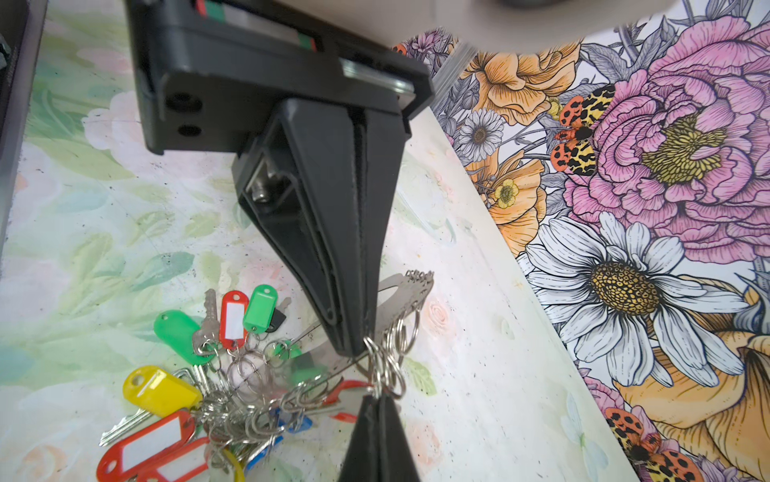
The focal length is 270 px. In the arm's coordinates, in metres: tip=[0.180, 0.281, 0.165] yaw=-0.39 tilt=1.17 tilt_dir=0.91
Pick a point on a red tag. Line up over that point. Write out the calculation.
Red tag: pixel (156, 440)
Where the gripper would land: (266, 439)
Offset right in the picture ~ -0.066 m
Offset up in the picture ~ -0.002 m
Picture right, in the arm's axes = (cos(yaw), sin(yaw)) = (cos(-0.39), sin(-0.39)) = (0.925, -0.380)
Picture up, in the arm's axes = (-sin(yaw), cos(yaw)) = (0.380, 0.925)
Move = offset right * picture right + offset up * picture up = -0.066 * (0.925, -0.380) + (-0.002) * (0.380, 0.925) = (-0.062, 0.023) m
Target = tip + move = (0.180, 0.281) + (-0.062, 0.023) = (0.118, 0.304) m
Distance to move = sqrt((-0.062)**2 + 0.023**2) = 0.066 m
Lined up before moving (within 0.02 m)? 0.066 >= 0.02, so no
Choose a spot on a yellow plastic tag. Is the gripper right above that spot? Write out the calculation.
Yellow plastic tag: pixel (161, 394)
Where the gripper would land: (266, 439)
Offset right in the picture ~ -0.072 m
Offset up in the picture ~ 0.020 m
Picture right, in the arm's axes = (cos(yaw), sin(yaw)) = (cos(-0.39), sin(-0.39)) = (0.925, -0.380)
Picture up, in the arm's axes = (-sin(yaw), cos(yaw)) = (0.380, 0.925)
Move = offset right * picture right + offset up * picture up = -0.072 * (0.925, -0.380) + 0.020 * (0.380, 0.925) = (-0.059, 0.046) m
Target = tip + move = (0.180, 0.281) + (-0.059, 0.046) = (0.121, 0.327) m
Distance to move = sqrt((-0.059)**2 + 0.046**2) = 0.075 m
Lined up (within 0.02 m)? 0.075 >= 0.02, so no
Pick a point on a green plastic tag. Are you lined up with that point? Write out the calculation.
Green plastic tag: pixel (175, 327)
Where the gripper would land: (266, 439)
Offset right in the picture ~ -0.081 m
Offset up in the picture ~ 0.065 m
Picture right, in the arm's axes = (cos(yaw), sin(yaw)) = (cos(-0.39), sin(-0.39)) = (0.925, -0.380)
Picture up, in the arm's axes = (-sin(yaw), cos(yaw)) = (0.380, 0.925)
Move = offset right * picture right + offset up * picture up = -0.081 * (0.925, -0.380) + 0.065 * (0.380, 0.925) = (-0.050, 0.091) m
Target = tip + move = (0.180, 0.281) + (-0.050, 0.091) = (0.130, 0.372) m
Distance to move = sqrt((-0.050)**2 + 0.091**2) = 0.104 m
Lined up (within 0.02 m)? 0.104 >= 0.02, so no
